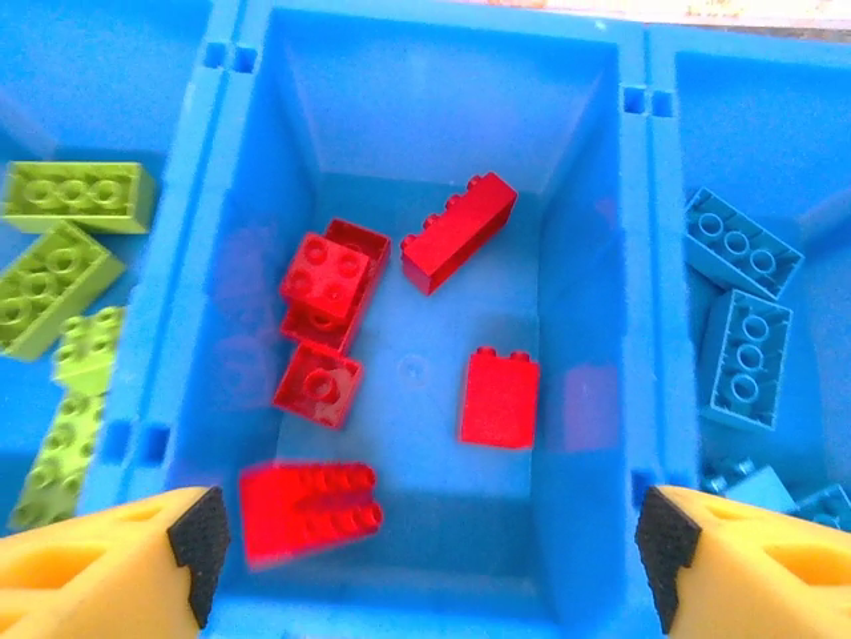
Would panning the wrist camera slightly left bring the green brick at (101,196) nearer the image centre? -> yes
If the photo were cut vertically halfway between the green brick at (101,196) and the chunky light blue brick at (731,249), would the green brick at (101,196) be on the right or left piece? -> left
